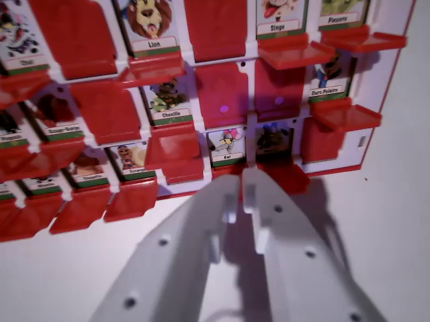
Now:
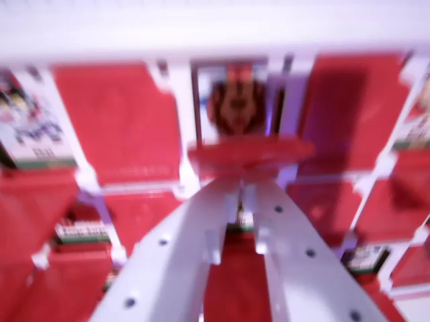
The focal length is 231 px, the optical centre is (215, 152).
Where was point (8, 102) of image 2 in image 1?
[2, 27]
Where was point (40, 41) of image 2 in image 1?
out of view
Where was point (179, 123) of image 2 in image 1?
[106, 25]
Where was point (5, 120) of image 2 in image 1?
[1, 40]
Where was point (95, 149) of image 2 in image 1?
[57, 49]
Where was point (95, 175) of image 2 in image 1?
[61, 70]
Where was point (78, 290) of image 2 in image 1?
[62, 156]
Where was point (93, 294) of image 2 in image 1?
[72, 156]
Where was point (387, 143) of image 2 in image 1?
[246, 31]
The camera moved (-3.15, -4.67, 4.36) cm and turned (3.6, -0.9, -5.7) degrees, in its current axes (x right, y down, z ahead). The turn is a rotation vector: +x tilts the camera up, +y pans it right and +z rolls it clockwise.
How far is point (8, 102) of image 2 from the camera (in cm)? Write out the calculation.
Same point in image 1: (2, 27)
Lens distortion: too large to triangulate
Estimated depth: about 6.6 cm
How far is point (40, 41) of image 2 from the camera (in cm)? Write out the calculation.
Same point in image 1: out of view, so can't triangulate
Estimated depth: about 5.2 cm
